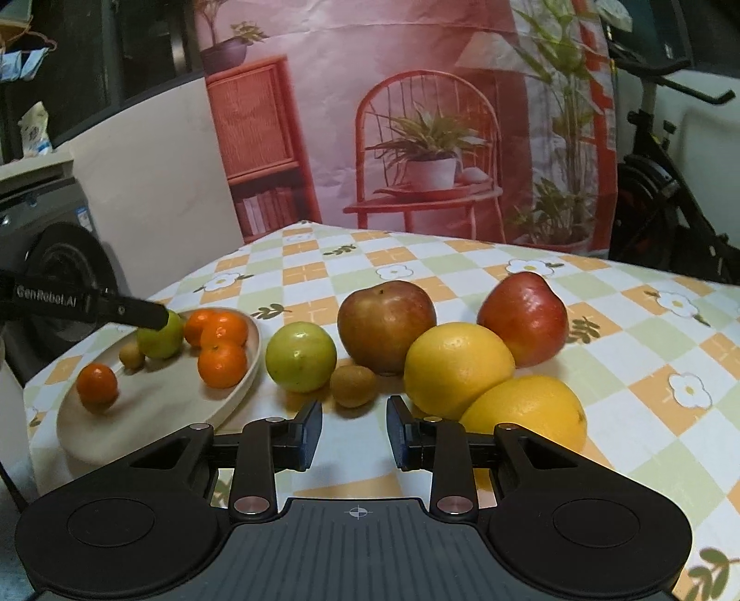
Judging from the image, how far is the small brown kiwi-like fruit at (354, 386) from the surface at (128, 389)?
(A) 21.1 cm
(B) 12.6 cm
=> A
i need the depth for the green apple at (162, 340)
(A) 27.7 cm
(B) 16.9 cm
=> A
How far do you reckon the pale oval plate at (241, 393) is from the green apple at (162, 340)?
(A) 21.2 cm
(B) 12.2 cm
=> B
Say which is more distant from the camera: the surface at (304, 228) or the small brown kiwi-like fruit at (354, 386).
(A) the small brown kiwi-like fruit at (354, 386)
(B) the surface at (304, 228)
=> B
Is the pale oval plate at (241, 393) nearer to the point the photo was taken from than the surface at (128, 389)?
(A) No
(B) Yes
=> B
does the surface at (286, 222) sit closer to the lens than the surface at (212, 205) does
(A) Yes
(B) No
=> A
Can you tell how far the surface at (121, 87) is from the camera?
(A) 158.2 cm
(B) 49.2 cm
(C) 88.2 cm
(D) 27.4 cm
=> C
